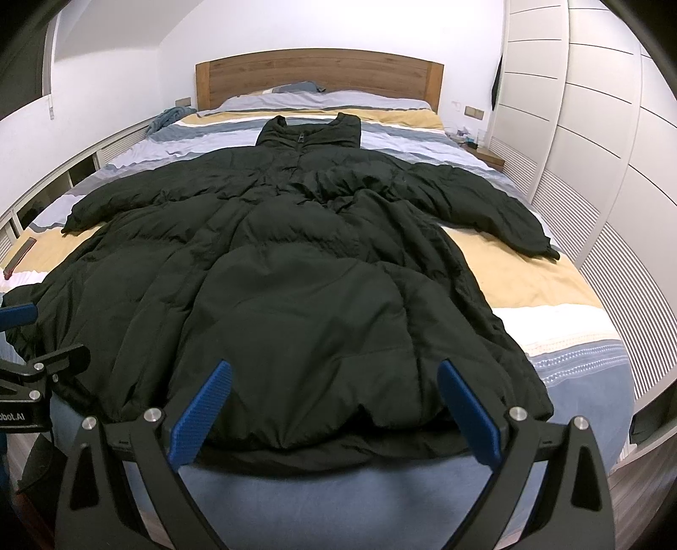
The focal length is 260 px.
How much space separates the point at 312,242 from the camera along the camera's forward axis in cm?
23.9

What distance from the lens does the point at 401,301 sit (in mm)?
192

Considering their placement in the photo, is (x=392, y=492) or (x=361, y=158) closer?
(x=392, y=492)

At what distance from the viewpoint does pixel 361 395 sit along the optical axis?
12.1 cm

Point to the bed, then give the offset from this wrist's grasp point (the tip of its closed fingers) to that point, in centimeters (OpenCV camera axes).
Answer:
(550, 271), offset (38.0, -5.9, 21.6)

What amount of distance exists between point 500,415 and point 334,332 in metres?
0.104

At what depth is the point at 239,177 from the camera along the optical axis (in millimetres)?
406

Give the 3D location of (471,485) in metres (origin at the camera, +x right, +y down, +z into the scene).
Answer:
(0.088, 0.131, 0.114)

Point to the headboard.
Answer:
(317, 76)

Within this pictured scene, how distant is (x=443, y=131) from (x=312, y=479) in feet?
5.138

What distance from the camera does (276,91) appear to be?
136.4 centimetres

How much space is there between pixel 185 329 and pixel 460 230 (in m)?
0.411

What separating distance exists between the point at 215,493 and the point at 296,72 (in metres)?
2.013

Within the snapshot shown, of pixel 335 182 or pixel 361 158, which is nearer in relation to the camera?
pixel 335 182

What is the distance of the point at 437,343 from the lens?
5.67 inches

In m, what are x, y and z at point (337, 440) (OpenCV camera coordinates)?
(0.001, 0.084, 0.122)

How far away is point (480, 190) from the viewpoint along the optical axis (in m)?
0.403

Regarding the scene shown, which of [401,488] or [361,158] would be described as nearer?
[401,488]

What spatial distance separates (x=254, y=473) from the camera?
0.128 metres
